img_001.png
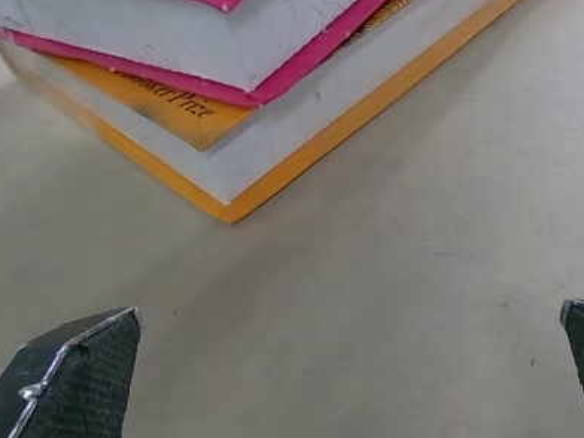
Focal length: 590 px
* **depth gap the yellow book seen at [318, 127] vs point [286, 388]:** 4.3 cm.
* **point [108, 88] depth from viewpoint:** 17.8 cm.
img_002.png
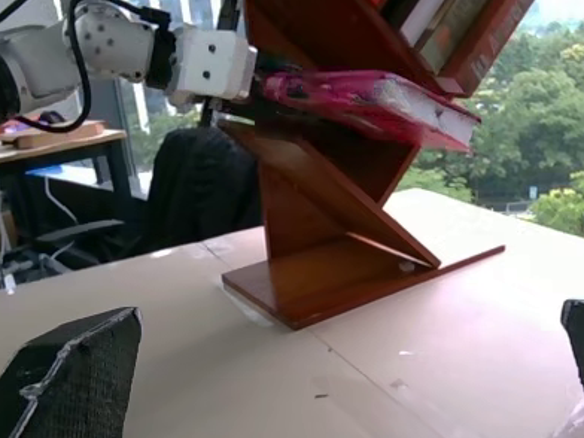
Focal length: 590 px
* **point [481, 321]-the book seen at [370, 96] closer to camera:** The book seen at [370, 96].
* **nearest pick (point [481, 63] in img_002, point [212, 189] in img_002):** Point [481, 63] in img_002.
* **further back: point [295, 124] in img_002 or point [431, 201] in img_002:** Point [431, 201] in img_002.
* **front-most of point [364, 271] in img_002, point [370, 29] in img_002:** Point [370, 29] in img_002.
